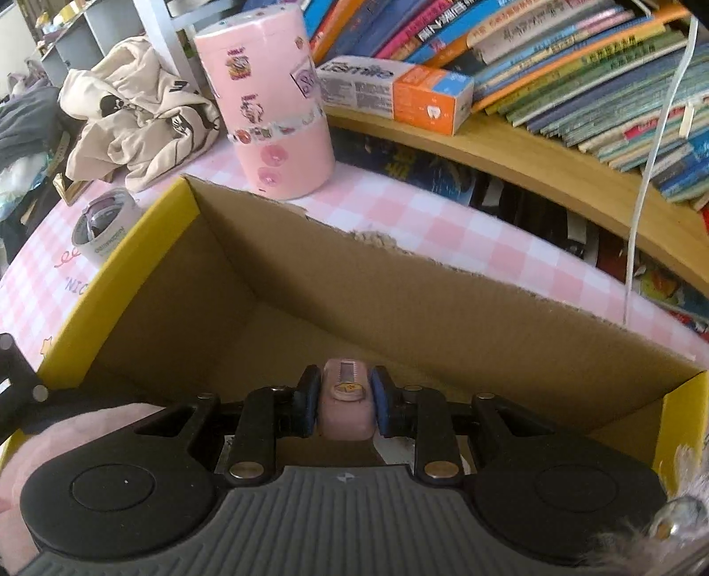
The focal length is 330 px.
**Estimate how far the pink checked tablecloth at (x=443, y=222) lies from the small pink utility knife at (x=346, y=399) in the physical scene. Round it. Reply in plain English.**
It comes to 0.18 metres.

**How far is the tape roll at (x=104, y=226) from where the picture was taken? Round it. Reply in plain English.**
Somewhere near 0.25 metres.

**How much distance separates the camera from the pink cylindrical container at (x=270, y=102)? Round it. Reply in plain English.**
Roughly 0.20 metres from the viewpoint.

**Camera distance of the pink checked tablecloth at (x=443, y=222)? Round it. Reply in plain English.**
I'd estimate 0.25 metres.

**Estimate the true distance between pixel (x=502, y=226) and the tape roll at (x=104, y=226). Round it. Reply in plain English.**
Around 0.36 metres, point to point.

**Depth reading at pixel (x=513, y=57)? Round it. Reply in plain English.**
0.20 metres from the camera.

**how far away is the small pink utility knife at (x=346, y=399) from the camera in this shot
Round it. Reply in plain English.**
About 0.12 metres from the camera.

**Can you measure the pink cylindrical container at (x=270, y=102) to pixel (x=513, y=57)? Round it. Reply in plain English.**
I'd say 0.21 metres.

